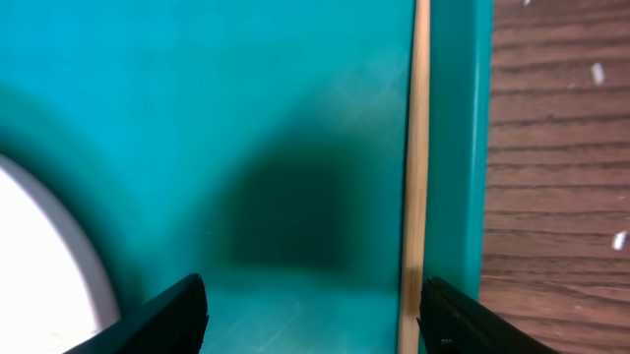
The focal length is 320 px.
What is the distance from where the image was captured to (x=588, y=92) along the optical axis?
0.359ft

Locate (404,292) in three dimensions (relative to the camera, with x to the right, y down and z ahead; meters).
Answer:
(0.032, 0.041, 0.112)

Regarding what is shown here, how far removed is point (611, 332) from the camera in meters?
0.111

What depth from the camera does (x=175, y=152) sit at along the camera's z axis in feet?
0.383

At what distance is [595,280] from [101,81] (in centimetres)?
19.1

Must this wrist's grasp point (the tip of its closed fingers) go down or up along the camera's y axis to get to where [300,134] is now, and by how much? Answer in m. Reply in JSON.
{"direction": "up", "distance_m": 0.049}

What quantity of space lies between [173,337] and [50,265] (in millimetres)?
69

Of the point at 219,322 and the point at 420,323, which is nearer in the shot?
the point at 420,323

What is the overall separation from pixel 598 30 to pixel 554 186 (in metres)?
0.055

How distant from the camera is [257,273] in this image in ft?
0.382

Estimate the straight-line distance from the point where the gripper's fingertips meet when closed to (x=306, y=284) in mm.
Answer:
22

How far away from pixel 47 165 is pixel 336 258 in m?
0.113

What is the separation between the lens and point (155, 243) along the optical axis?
11.8 centimetres

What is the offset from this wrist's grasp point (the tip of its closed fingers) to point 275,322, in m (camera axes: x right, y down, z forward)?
(-0.013, 0.019, 0.022)

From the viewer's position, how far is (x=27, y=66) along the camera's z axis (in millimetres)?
119

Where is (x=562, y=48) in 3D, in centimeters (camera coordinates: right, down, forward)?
(8.7, -4.4, 10.9)

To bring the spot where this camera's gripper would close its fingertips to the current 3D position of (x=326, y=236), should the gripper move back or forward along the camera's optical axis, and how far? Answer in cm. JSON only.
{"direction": "forward", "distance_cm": 2.0}

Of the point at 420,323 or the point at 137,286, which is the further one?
the point at 137,286

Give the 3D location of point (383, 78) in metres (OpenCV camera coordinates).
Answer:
(0.025, -0.034, 0.111)

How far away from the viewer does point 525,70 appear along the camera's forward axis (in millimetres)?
111

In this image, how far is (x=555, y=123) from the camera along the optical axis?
11.0cm

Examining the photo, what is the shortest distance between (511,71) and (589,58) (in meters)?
0.026

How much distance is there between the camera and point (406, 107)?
11.1 cm

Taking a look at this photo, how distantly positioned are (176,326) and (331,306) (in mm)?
56
